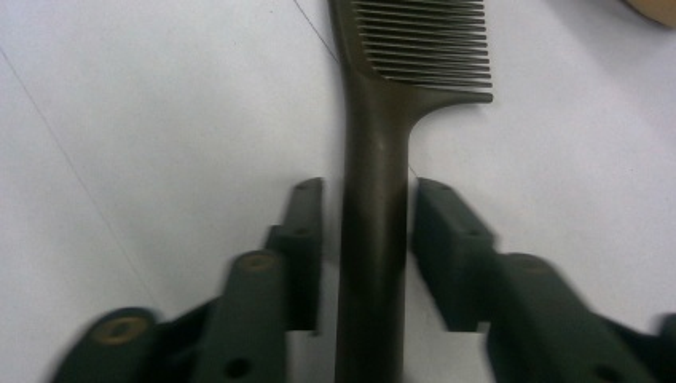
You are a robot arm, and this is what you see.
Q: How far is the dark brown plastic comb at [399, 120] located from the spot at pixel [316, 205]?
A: They're about 30 millimeters apart.
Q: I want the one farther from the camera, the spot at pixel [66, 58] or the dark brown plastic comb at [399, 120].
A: The spot at pixel [66, 58] is more distant.
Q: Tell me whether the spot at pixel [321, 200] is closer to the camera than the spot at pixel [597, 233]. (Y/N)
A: Y
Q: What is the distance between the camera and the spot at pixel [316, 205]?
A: Looks like 84 millimeters.
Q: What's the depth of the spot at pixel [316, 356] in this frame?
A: Depth: 106 millimeters.
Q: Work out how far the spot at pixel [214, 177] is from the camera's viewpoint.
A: It's 113 millimeters away.
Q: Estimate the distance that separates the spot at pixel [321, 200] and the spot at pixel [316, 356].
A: I'd say 51 millimeters.
